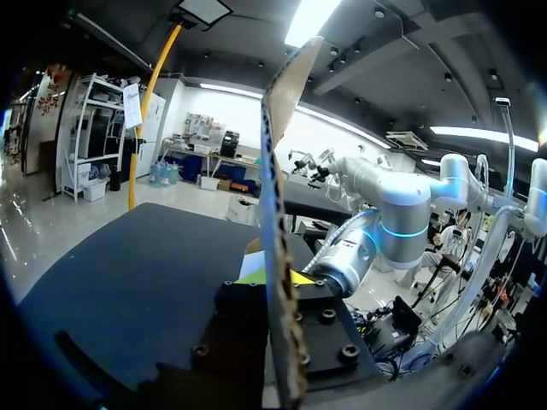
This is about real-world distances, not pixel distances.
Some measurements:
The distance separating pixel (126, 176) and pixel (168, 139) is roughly 5.0 ft.
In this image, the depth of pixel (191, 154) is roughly 12.9 ft.
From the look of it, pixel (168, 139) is 12.4 ft from the camera.
